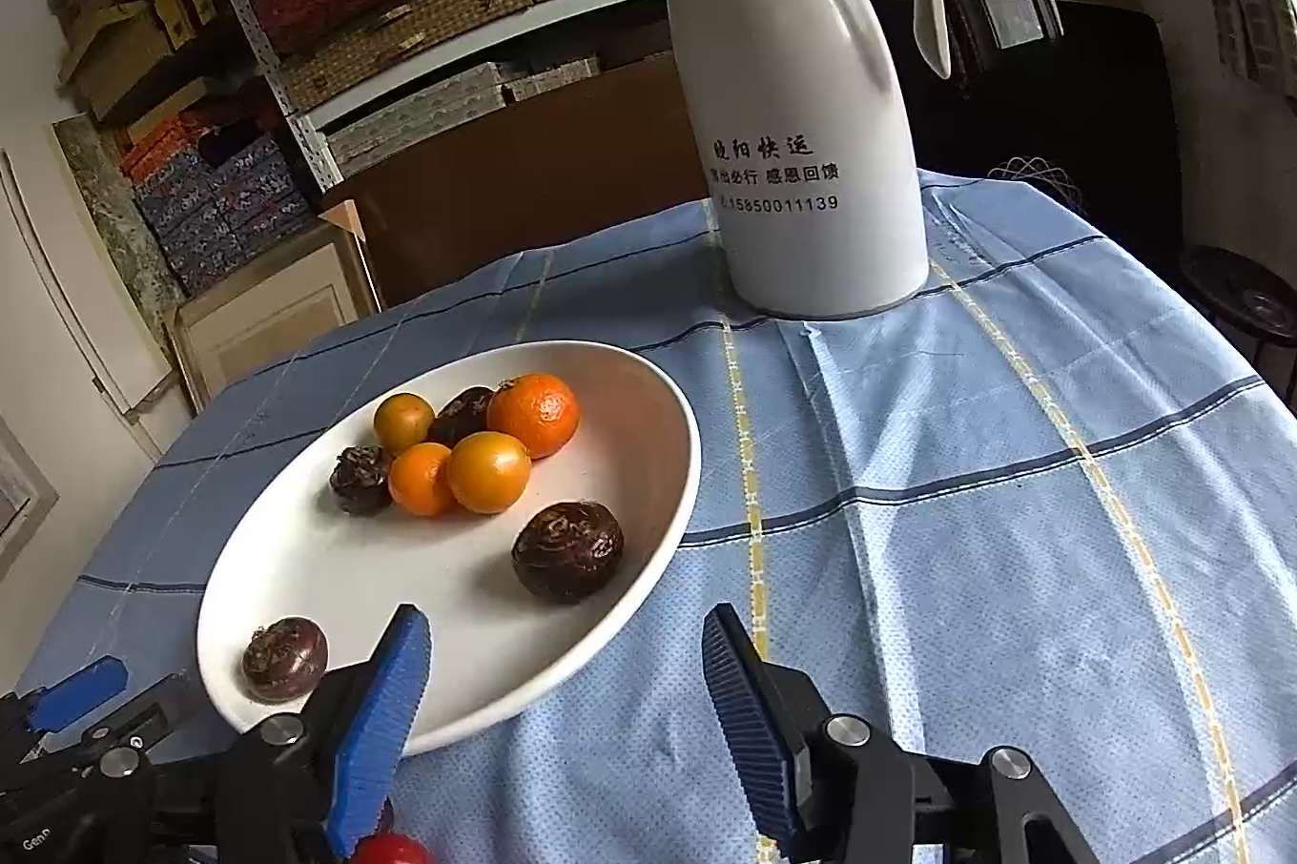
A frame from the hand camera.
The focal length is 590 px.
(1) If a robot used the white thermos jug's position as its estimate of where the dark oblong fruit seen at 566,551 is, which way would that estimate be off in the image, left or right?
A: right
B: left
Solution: A
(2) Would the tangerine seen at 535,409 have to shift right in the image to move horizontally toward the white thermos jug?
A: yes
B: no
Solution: A
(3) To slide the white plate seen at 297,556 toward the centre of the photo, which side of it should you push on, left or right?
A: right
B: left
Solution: B
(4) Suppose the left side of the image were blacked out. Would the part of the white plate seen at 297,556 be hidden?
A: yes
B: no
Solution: A
